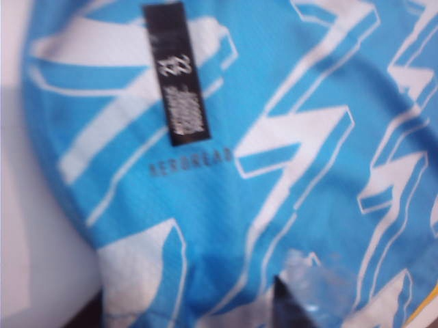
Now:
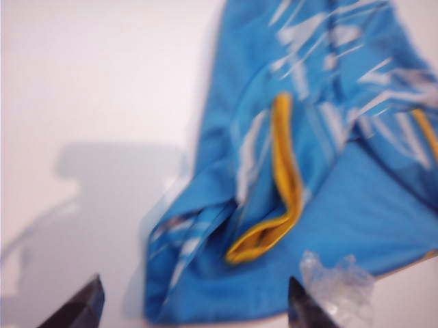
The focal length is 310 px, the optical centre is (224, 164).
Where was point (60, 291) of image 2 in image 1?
out of view
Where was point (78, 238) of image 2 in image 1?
out of view
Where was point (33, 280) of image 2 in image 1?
out of view
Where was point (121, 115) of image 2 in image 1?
out of view
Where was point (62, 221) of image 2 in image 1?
out of view
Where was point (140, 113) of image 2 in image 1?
out of view
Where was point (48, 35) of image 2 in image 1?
out of view
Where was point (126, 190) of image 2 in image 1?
out of view
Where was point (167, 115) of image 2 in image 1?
out of view
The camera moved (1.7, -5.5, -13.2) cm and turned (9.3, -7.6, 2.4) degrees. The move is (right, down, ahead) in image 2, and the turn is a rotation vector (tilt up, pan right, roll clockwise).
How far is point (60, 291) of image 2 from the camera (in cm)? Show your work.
Same point in image 1: out of view, so can't triangulate
Depth ~ 19.8 cm
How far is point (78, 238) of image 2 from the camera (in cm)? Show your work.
Same point in image 1: out of view, so can't triangulate
Depth ~ 20.7 cm
